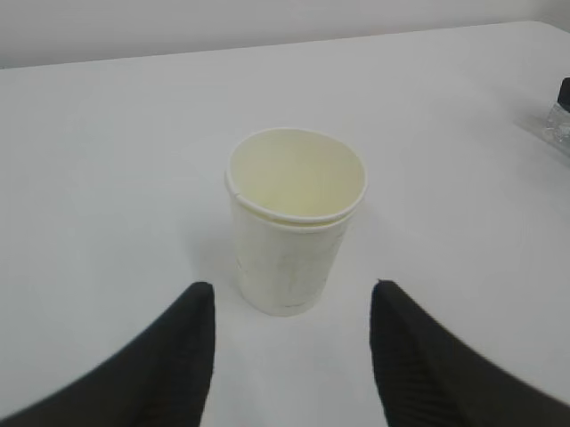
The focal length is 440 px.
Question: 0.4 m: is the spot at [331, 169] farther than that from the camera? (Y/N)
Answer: N.

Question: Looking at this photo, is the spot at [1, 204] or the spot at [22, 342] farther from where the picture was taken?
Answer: The spot at [1, 204].

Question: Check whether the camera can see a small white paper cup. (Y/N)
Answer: Y.

